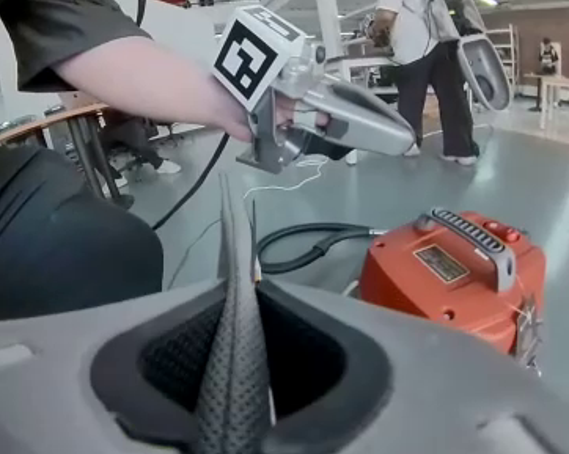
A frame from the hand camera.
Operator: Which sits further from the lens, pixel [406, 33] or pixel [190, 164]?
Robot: pixel [190, 164]
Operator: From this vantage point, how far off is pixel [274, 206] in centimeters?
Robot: 124 cm
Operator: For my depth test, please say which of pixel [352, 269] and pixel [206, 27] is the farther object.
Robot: pixel [206, 27]
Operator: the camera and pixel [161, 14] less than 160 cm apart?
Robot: no
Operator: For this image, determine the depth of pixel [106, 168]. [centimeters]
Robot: 149 cm
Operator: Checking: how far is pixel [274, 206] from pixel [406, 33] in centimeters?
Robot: 126 cm
